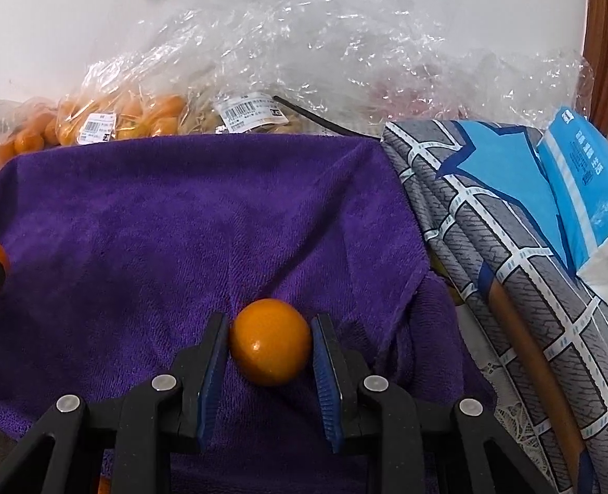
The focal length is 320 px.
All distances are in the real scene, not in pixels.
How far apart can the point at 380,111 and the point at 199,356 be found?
248mm

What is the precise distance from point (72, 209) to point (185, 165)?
0.327ft

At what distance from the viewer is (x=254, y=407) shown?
0.115 m

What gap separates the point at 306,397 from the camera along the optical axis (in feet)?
0.386

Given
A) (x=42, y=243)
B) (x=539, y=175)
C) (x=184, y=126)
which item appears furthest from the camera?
(x=184, y=126)

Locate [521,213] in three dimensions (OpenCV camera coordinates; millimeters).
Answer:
(129, -18, 157)

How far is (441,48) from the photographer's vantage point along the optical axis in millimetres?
275

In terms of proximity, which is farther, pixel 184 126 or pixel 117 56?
pixel 117 56

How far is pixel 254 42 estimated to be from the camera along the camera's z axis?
26.6cm

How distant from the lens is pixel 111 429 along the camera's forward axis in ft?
0.187

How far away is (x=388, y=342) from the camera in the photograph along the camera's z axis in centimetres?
12.0

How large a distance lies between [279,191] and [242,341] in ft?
0.397

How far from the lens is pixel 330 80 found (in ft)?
0.883

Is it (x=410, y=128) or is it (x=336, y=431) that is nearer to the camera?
(x=336, y=431)

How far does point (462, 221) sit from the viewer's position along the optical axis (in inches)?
5.80

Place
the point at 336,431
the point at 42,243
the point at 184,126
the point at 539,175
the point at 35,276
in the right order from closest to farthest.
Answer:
the point at 336,431 < the point at 35,276 < the point at 42,243 < the point at 539,175 < the point at 184,126

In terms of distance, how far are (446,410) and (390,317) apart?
5.3 centimetres

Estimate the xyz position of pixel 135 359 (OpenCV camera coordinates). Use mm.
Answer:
(-76, 52, 125)

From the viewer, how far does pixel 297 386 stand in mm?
119

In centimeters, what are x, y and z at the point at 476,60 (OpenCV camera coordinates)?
(21.3, -21.8, 29.4)

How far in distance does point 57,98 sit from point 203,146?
30.7 centimetres

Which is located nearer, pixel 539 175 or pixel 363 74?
pixel 539 175

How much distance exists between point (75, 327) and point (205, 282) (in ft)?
0.251
